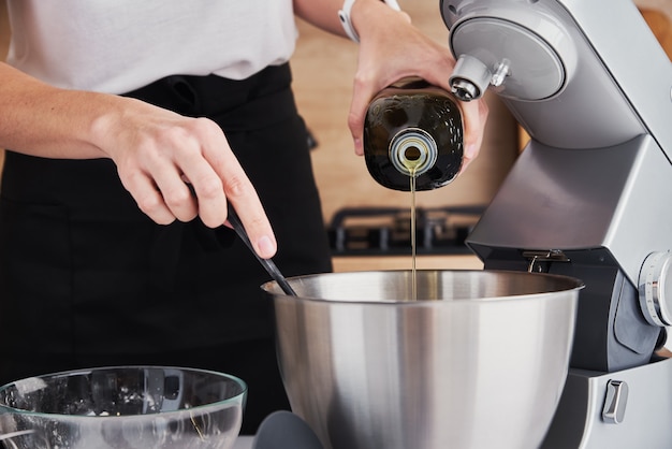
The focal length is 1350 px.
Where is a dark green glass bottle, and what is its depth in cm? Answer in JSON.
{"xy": [413, 136], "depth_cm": 91.5}
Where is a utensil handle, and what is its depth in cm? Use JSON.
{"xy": [261, 260], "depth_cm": 83.4}
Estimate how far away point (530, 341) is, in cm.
78.1
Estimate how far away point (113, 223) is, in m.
1.215
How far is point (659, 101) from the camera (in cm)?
90.2
